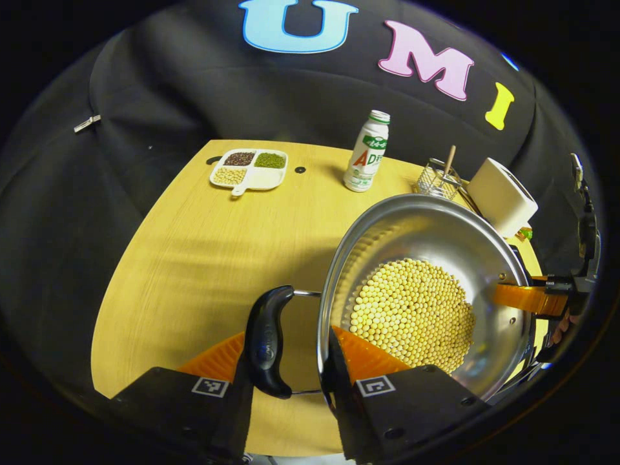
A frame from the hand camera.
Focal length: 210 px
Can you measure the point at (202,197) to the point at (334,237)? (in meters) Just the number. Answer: 0.276
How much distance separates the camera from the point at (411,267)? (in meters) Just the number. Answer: 0.220
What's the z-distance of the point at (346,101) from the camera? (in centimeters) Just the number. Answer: 51.7
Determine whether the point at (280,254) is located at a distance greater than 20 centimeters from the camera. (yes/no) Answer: yes
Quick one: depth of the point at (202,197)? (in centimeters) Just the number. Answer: 37.3
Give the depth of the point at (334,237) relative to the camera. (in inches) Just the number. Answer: 13.9
